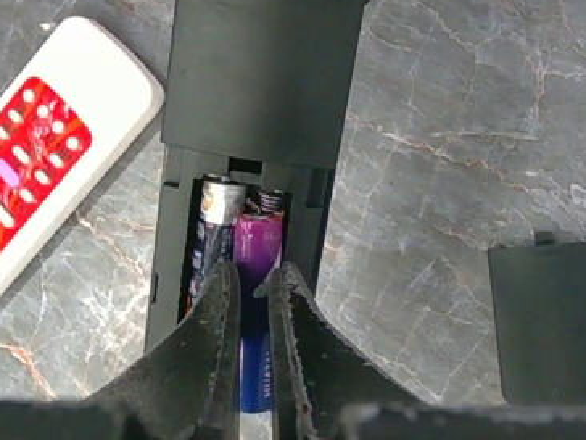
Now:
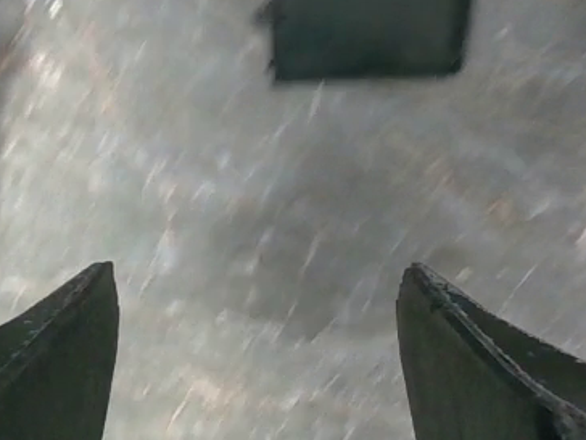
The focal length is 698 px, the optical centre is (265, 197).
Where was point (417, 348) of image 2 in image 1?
on the gripper
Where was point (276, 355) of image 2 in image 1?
out of view
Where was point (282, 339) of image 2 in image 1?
out of view
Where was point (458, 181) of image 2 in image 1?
out of view
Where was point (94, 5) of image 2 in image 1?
out of view
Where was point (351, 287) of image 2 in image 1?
out of view
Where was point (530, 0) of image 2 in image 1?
out of view
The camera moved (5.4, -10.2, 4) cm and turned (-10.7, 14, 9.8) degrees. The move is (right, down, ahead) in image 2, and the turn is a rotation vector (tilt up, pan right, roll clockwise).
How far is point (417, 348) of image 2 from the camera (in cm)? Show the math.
In image 1: it moves with the camera, so can't triangulate
Depth by eye ~ 12.9 cm
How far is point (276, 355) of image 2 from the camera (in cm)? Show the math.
In image 1: out of view, so can't triangulate
Depth by eye ~ 22.0 cm
